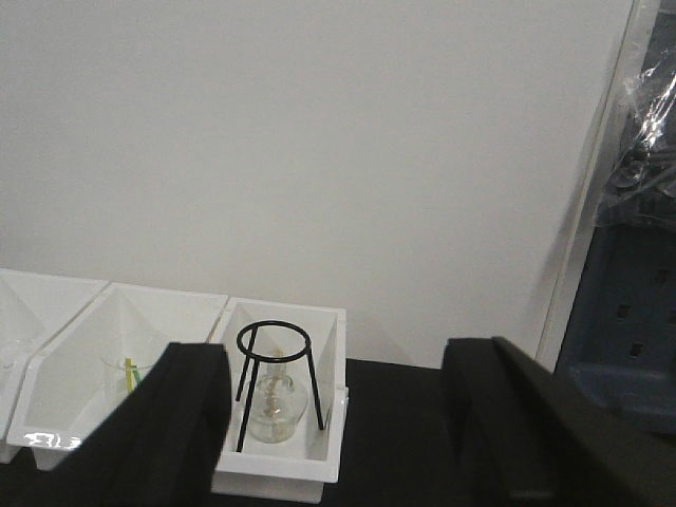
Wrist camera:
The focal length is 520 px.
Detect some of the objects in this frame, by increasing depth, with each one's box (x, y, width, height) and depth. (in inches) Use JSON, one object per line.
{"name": "white plastic bin", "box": [212, 298, 136, 205], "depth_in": 19.3}
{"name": "white plastic bin", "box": [7, 283, 220, 187], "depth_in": 22.1}
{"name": "clear glass flask", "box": [247, 363, 60, 81], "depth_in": 23.2}
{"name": "clear plastic bag", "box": [596, 41, 80, 190], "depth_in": 23.3}
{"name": "white plastic bin", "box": [0, 269, 108, 194], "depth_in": 27.7}
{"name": "dark blue plastic crate", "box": [556, 226, 120, 208], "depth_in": 28.8}

